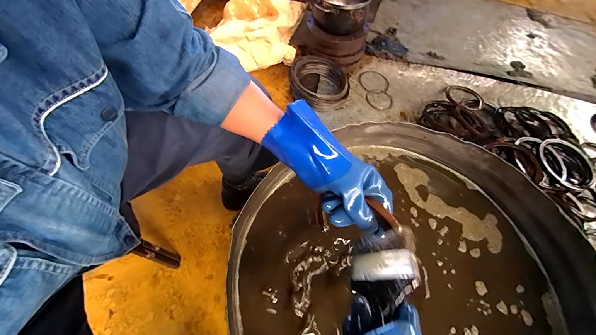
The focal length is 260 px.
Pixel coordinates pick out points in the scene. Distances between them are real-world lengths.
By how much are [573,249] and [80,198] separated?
26.25 inches

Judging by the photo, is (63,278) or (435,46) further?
(435,46)

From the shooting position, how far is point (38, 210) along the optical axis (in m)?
0.197

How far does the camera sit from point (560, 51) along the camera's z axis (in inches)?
45.49

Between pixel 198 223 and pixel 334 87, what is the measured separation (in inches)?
26.35

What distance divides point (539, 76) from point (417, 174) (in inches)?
40.04

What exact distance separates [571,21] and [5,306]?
2064mm

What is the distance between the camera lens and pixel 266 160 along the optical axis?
0.672m

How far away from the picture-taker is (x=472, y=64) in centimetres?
110.8

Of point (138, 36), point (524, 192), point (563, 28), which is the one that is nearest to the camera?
point (138, 36)

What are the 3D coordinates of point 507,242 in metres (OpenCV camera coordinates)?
(0.389, 0.139, 0.479)

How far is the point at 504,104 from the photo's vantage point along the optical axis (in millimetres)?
982

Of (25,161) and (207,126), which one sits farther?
(207,126)

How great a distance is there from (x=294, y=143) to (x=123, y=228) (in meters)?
0.317

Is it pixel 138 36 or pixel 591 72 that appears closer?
pixel 138 36

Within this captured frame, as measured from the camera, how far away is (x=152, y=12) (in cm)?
23.4

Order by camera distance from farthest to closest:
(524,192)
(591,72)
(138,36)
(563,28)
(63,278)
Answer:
1. (563,28)
2. (591,72)
3. (524,192)
4. (138,36)
5. (63,278)

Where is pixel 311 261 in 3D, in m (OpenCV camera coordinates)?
(0.024, 0.161, 0.444)

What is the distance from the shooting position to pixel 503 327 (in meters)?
0.416

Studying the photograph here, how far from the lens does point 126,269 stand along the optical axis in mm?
680

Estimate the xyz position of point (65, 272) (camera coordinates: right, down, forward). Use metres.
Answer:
(-0.179, 0.081, 0.201)

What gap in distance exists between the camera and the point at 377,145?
0.553 m

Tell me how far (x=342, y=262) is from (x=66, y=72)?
42.6 centimetres
